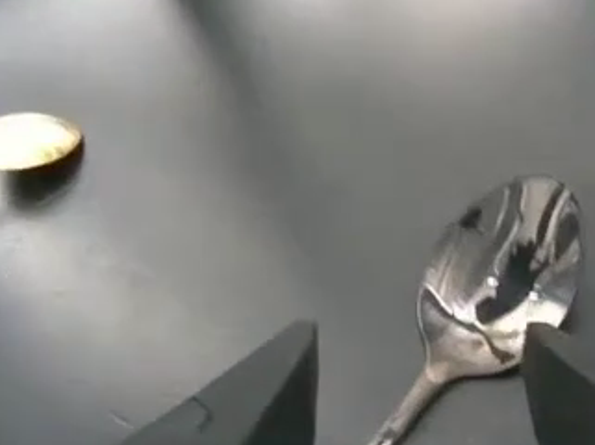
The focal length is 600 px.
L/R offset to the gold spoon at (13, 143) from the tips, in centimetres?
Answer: left: 13.8
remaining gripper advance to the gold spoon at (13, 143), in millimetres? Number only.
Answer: 115
